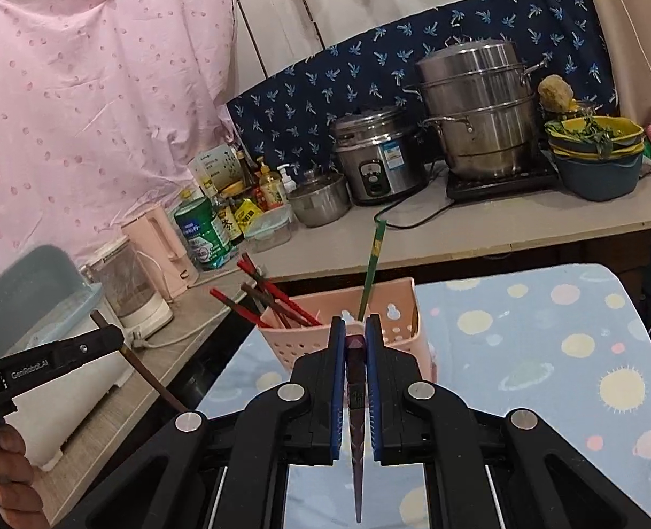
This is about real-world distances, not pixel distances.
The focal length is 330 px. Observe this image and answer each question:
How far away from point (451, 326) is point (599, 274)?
0.267 meters

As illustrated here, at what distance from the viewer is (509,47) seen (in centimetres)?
53.0

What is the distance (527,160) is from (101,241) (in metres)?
1.139

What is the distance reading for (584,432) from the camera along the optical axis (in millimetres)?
232

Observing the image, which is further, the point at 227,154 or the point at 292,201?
the point at 227,154

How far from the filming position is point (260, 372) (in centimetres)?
53.3

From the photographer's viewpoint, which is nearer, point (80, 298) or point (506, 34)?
point (80, 298)

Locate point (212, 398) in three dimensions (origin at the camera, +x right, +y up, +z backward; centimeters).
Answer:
(-19.6, -22.9, -51.2)

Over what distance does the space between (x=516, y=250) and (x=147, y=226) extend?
0.850 metres

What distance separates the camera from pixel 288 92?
1129 millimetres

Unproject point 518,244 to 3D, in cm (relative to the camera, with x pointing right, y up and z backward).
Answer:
(34.5, 3.3, -52.5)

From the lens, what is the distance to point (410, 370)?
0.089 metres

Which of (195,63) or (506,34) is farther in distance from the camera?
(195,63)

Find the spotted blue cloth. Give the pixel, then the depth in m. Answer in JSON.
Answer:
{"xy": [595, 352], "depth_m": 0.301}

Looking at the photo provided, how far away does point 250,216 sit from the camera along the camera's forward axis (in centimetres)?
113.8

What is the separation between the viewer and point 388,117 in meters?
0.833

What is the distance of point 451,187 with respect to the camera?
0.744m

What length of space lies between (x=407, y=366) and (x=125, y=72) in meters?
1.240
